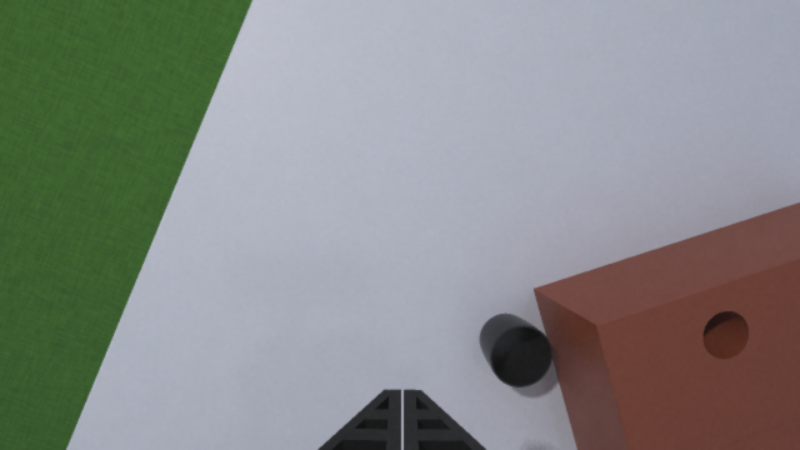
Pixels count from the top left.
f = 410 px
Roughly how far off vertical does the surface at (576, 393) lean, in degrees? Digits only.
0
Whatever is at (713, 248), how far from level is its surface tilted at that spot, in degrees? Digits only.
90
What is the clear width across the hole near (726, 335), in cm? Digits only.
2.4
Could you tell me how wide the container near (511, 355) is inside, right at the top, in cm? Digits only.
3.6
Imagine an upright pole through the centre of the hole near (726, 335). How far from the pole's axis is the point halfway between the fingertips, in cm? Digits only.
16.7
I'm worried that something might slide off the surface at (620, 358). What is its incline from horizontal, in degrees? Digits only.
0
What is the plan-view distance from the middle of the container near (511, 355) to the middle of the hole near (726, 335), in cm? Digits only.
9.0
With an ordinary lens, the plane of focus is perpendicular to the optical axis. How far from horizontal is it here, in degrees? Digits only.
6
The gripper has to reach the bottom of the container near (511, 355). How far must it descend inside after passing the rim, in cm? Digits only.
2.4
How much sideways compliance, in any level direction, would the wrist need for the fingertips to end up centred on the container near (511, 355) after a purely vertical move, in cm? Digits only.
8.8
